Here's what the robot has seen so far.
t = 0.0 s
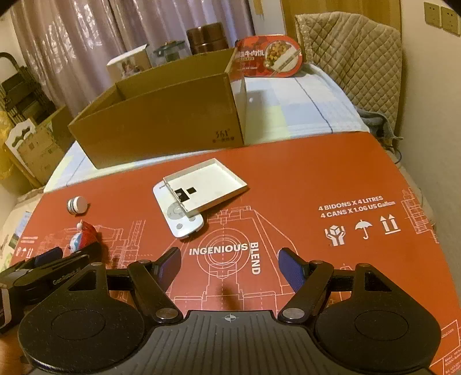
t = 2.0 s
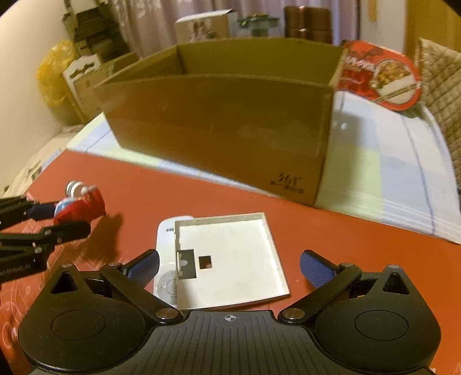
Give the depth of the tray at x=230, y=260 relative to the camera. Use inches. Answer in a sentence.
The tray at x=230, y=260 sits about 7.2 in away.
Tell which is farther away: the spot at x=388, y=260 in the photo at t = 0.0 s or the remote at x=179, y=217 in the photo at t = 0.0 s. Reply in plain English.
Farther: the remote at x=179, y=217 in the photo at t = 0.0 s
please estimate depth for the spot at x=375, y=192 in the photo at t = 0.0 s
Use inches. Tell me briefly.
Approximately 9.3 in.
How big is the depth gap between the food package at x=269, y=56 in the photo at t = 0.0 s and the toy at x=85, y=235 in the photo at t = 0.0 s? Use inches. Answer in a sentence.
The food package at x=269, y=56 in the photo at t = 0.0 s is 10.3 in farther back.
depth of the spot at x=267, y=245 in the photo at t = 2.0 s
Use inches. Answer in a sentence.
The spot at x=267, y=245 in the photo at t = 2.0 s sits about 7.6 in away.
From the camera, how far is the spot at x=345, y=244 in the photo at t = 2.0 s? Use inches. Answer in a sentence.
It's 7.2 in away.
